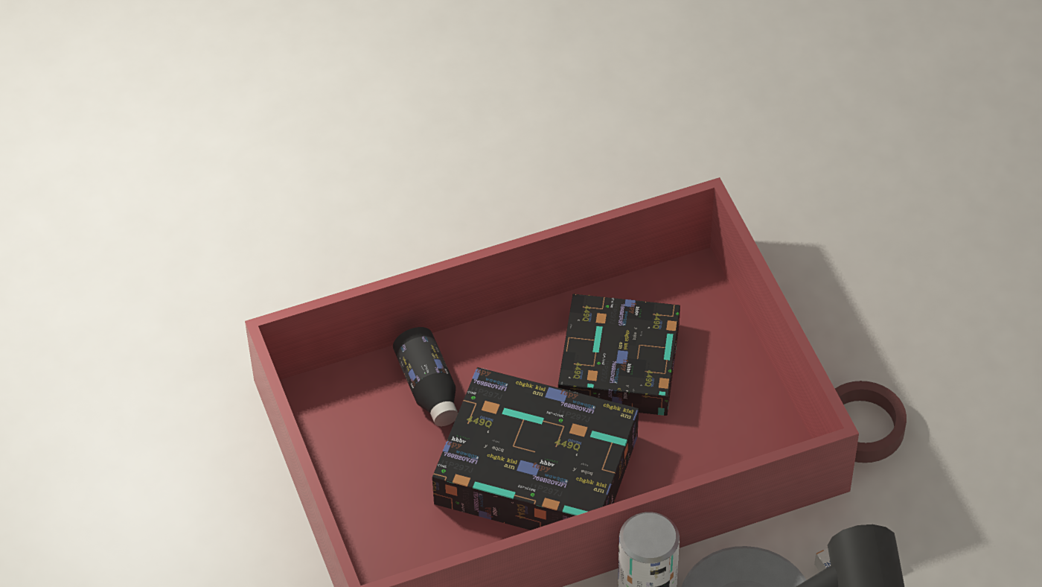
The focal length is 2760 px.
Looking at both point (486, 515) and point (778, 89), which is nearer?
point (486, 515)

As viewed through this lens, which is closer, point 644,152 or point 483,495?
point 483,495

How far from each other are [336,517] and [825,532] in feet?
1.85

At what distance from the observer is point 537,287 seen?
3348 mm

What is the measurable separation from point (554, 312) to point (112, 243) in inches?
22.11

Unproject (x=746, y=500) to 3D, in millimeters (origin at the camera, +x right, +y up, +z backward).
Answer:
(256, -234, -3128)

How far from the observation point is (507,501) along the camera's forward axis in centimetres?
313.6

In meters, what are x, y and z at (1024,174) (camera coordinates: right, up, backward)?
(0.636, 0.150, -3.483)

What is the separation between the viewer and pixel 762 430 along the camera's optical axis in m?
3.25

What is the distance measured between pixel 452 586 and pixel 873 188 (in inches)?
32.12

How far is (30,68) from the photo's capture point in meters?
3.61

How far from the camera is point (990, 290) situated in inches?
132.82

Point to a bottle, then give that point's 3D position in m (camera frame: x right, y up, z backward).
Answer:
(426, 374), at (-0.111, -0.095, -3.243)

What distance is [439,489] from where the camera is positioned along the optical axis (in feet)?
10.38

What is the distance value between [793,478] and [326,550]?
0.53 metres

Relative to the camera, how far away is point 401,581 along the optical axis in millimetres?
2995

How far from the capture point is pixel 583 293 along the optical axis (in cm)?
337.5
